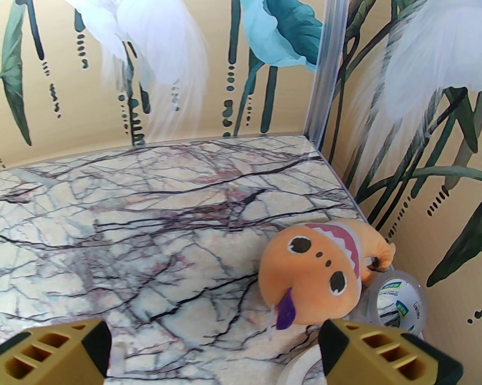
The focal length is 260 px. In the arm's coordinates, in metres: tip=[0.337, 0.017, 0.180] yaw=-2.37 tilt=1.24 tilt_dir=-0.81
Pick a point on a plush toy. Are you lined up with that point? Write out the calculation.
Plush toy: pixel (316, 278)
Going straight down, the gripper lands at: (215, 362)
Offset right in the image ≈ 0.089 m
Offset up in the image ≈ 0.060 m
Image right, in the arm's axes = (cos(yaw), sin(yaw)) = (cos(-2.37), sin(-2.37)) = (-0.717, -0.697)
Image up, in the arm's axes = (-sin(yaw), cos(yaw)) = (0.697, -0.717)
Move = offset right × image right + offset up × image up = 0.089 × (-0.717, -0.697) + 0.060 × (0.697, -0.717) = (-0.022, -0.105) m
New position = tip + move = (0.337, 0.017) + (-0.022, -0.105) = (0.315, -0.088) m
Distance to move = √((-0.022)² + (-0.105)²) = 0.107 m
Lined up (within 0.02 m)? 0.107 ≥ 0.02, so no
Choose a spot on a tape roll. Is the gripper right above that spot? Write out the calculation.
Tape roll: pixel (399, 304)
Going straight down, the gripper lands at: (215, 362)
Offset right in the image ≈ 0.251 m
Offset up in the image ≈ 0.034 m
Image right, in the arm's axes = (cos(yaw), sin(yaw)) = (cos(-2.37), sin(-2.37)) = (-0.717, -0.697)
Image up, in the arm's axes = (-sin(yaw), cos(yaw)) = (0.697, -0.717)
Move = offset right × image right + offset up × image up = 0.251 × (-0.717, -0.697) + 0.034 × (0.697, -0.717) = (-0.156, -0.199) m
New position = tip + move = (0.337, 0.017) + (-0.156, -0.199) = (0.181, -0.182) m
Distance to move = √((-0.156)² + (-0.199)²) = 0.253 m
Lined up (within 0.02 m)? 0.253 ≥ 0.02, so no
